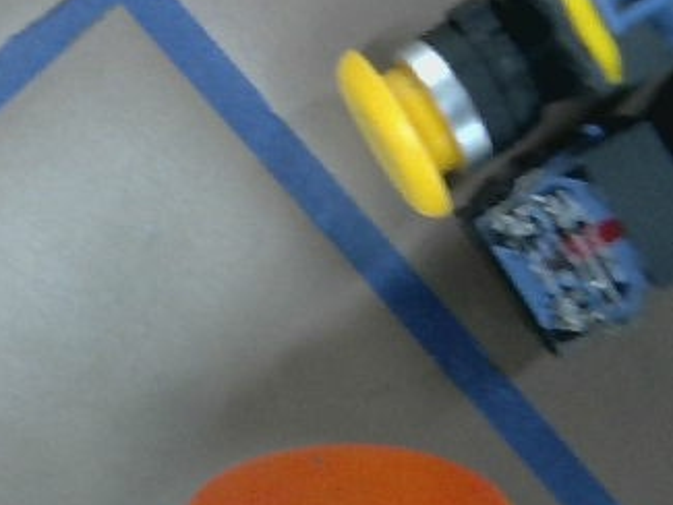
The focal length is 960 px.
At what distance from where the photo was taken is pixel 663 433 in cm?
22.9

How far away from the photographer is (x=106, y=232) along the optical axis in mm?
213

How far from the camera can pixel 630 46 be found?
0.181 metres

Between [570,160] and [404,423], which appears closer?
[570,160]

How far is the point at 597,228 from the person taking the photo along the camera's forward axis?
0.191m

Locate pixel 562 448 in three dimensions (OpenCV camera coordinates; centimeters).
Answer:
(5.2, 4.5, 22.8)

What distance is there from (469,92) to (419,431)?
8.3 cm

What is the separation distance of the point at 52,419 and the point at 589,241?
12.4 cm

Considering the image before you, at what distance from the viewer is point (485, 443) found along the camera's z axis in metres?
0.226

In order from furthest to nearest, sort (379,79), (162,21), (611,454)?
(611,454), (162,21), (379,79)

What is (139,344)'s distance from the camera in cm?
21.7

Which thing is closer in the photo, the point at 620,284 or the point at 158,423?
the point at 620,284

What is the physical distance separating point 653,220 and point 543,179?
0.074ft

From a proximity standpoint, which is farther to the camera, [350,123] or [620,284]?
[350,123]

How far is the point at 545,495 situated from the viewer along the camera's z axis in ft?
0.751

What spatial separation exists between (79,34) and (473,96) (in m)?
0.088

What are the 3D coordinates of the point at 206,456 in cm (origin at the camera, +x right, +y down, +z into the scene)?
(-3.0, 4.7, 22.2)

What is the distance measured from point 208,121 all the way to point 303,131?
0.070 feet

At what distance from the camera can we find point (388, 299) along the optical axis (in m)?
0.220

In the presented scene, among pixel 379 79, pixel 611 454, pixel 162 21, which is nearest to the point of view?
pixel 379 79

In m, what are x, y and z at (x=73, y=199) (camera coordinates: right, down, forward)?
(-0.059, -0.012, 0.212)

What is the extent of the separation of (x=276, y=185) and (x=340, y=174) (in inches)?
0.57

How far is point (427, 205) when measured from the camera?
0.189 meters
